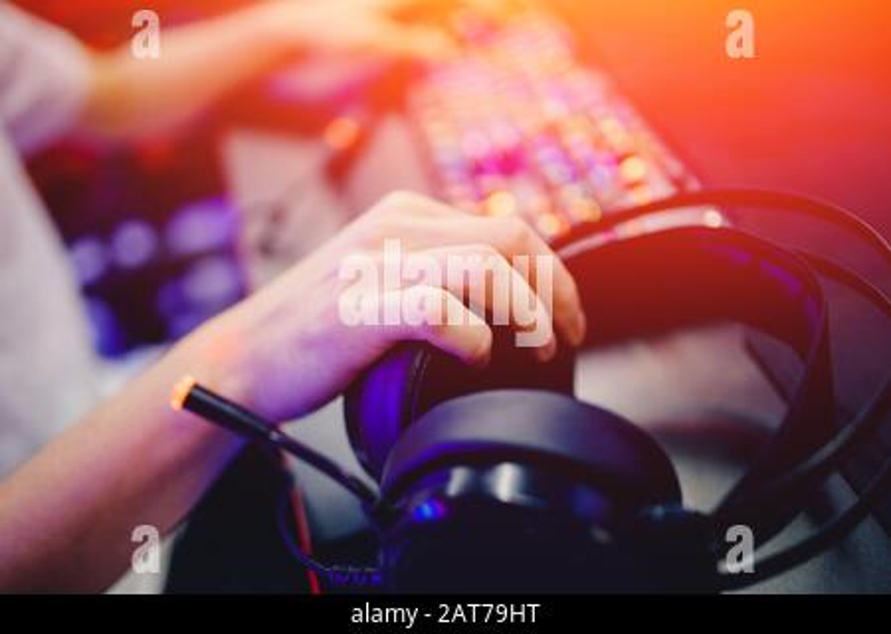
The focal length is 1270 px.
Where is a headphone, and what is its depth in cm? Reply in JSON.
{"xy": [591, 460], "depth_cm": 40.9}
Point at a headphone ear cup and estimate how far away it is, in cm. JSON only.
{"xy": [535, 442], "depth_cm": 41.0}
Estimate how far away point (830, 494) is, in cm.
48.2
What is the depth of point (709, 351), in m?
0.568
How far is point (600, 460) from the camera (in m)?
0.410
